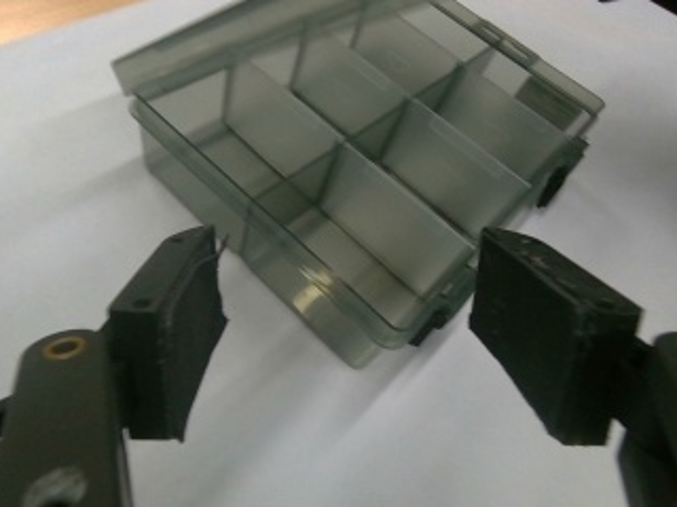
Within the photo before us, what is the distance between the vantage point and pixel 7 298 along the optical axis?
0.494 feet

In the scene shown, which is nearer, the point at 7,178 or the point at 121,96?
the point at 7,178

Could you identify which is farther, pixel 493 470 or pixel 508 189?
pixel 508 189

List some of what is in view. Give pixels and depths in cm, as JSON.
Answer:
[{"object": "box", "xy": [360, 317], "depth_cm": 14.2}]

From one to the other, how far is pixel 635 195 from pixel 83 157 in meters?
0.302

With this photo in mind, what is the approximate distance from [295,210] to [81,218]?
0.086 meters

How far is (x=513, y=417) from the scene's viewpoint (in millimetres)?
184

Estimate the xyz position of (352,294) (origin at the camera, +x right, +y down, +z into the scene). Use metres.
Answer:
(0.004, 0.013, 0.142)

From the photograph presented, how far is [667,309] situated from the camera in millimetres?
241

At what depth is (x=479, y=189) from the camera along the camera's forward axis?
21.0cm

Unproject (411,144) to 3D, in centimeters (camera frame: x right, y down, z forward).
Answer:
(3.4, -5.1, 22.0)

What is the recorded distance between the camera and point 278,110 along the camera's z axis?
0.192 metres

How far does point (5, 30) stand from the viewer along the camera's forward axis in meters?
0.244

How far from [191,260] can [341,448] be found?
0.339 ft

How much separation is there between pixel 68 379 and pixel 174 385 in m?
0.017

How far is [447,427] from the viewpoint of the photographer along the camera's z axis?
0.570 ft

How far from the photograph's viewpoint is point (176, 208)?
0.625 ft

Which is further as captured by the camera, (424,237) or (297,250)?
(424,237)
